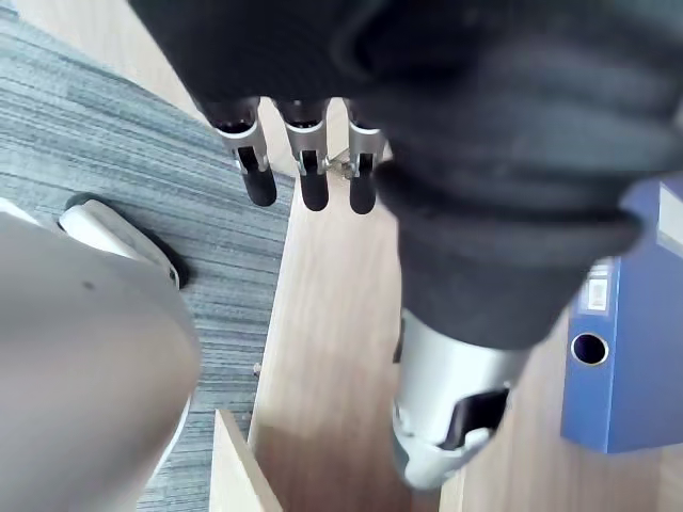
Which is farther away in this picture, the spot at pixel (245, 363) or the spot at pixel (65, 463)?
Options: the spot at pixel (245, 363) | the spot at pixel (65, 463)
=> the spot at pixel (245, 363)
What is the distance between the camera and the spot at pixel (308, 271)?
Options: 154 mm | 579 mm | 298 mm
=> 579 mm
The spot at pixel (289, 418) closer than the spot at pixel (399, 211)?
Options: No | Yes
=> No
What's the distance to the spot at pixel (367, 358) from the camera position?
Options: 629 mm | 1883 mm | 1088 mm
=> 629 mm
Checking: how far is the spot at pixel (225, 194) from my camera right now?
Options: 1581 mm | 954 mm | 575 mm
=> 575 mm
